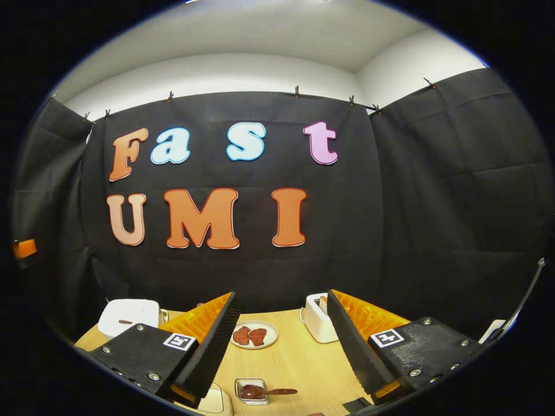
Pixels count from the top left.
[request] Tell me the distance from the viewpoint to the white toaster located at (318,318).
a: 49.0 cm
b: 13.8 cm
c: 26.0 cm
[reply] a: 49.0 cm
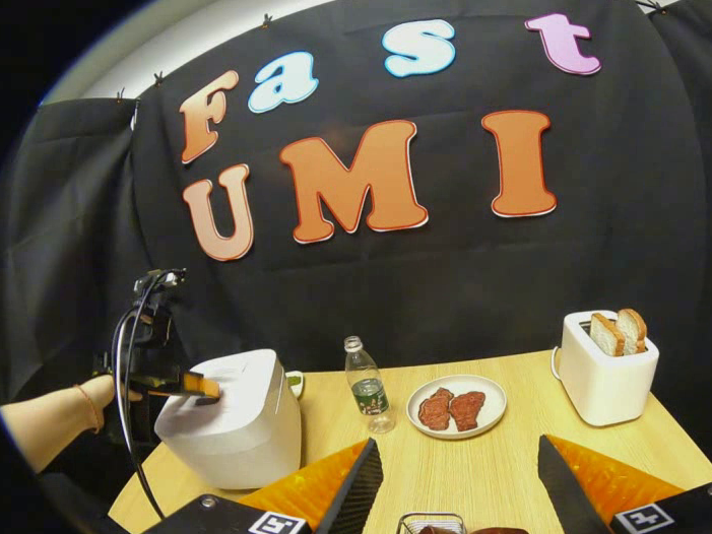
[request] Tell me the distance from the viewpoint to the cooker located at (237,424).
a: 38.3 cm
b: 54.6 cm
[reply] a: 38.3 cm
